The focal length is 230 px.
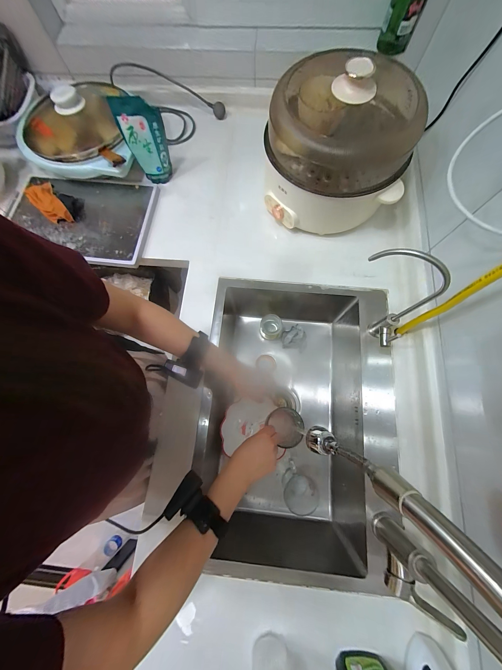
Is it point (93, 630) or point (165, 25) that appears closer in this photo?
point (93, 630)

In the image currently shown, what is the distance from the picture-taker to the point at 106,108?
2.423 ft

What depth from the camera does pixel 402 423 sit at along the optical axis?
531 millimetres

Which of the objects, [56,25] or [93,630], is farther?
[56,25]

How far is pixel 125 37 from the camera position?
2.456 ft

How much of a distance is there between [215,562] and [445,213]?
0.874 m

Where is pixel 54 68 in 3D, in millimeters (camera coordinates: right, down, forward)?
(-688, -936, 809)

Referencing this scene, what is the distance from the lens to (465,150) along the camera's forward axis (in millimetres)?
426

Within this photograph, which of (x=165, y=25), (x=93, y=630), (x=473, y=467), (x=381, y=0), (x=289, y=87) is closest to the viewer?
(x=93, y=630)

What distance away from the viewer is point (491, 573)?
0.514ft

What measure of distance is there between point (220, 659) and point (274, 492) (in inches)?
13.47

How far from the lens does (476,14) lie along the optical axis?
0.572 metres

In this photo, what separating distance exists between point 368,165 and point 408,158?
91mm

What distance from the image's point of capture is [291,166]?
553mm

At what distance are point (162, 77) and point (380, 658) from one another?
1.557 metres

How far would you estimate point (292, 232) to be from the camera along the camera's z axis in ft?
2.200

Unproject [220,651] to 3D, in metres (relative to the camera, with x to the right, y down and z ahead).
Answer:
(-0.069, 0.727, 0.530)

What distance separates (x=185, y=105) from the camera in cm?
80.6

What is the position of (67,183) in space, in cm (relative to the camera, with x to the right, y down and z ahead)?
(-56.7, -46.8, 71.4)

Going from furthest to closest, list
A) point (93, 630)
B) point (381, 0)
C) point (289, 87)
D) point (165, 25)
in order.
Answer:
point (165, 25) > point (381, 0) > point (289, 87) > point (93, 630)

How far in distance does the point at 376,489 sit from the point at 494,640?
0.213 meters

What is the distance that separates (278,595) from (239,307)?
69.6cm
